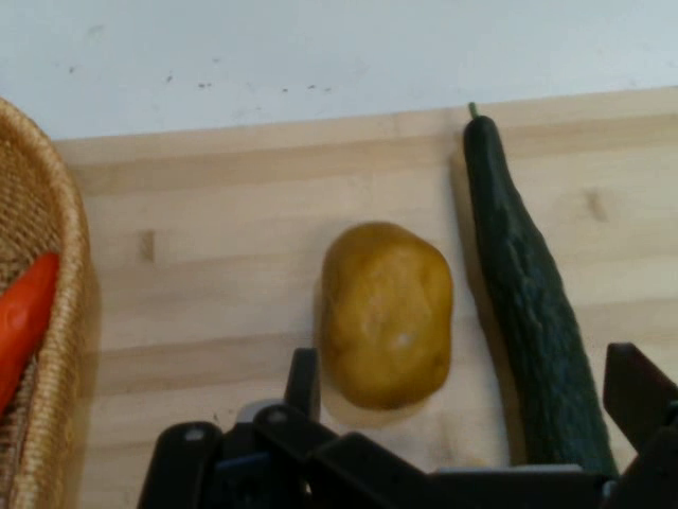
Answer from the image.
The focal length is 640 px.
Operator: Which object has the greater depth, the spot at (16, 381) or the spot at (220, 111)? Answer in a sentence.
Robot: The spot at (220, 111) is further away.
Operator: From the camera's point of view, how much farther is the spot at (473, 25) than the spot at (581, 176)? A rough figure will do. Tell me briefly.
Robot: Close to 0.07 m.
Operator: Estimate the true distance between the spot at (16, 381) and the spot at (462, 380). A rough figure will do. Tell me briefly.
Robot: About 0.21 m.
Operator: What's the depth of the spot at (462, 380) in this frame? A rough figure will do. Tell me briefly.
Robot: Approximately 0.31 m.
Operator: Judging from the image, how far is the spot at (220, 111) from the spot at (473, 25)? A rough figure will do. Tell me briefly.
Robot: Just about 0.18 m.
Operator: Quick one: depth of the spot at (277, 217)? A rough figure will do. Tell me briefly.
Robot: Somewhere near 0.36 m.
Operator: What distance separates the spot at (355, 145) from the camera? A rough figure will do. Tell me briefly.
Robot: 0.38 m.
